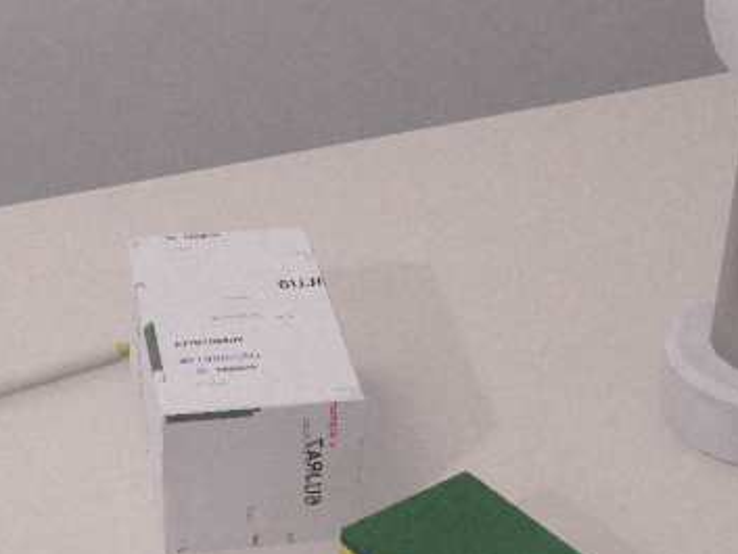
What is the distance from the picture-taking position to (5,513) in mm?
755

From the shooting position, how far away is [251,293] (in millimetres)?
775

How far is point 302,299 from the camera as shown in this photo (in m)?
0.772

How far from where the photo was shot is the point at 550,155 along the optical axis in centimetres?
102.2

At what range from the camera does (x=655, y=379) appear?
0.851 metres

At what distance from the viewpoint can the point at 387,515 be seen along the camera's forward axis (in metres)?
0.697

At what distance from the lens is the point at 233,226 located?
3.107ft
